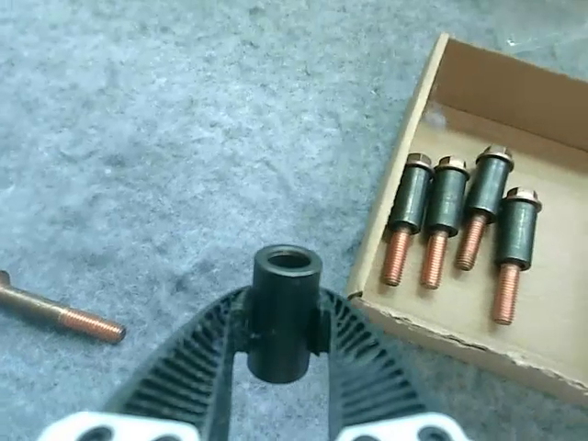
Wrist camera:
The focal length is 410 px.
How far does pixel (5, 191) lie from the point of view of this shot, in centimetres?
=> 22.6 cm
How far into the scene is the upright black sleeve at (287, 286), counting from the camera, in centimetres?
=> 11.3 cm
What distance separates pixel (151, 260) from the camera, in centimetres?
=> 21.6 cm
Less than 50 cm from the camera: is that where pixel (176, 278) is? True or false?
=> True
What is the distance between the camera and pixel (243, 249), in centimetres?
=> 22.0 cm
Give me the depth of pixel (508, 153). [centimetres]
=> 23.0 cm
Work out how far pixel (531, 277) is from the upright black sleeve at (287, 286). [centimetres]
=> 16.8 cm
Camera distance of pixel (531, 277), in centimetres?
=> 22.2 cm
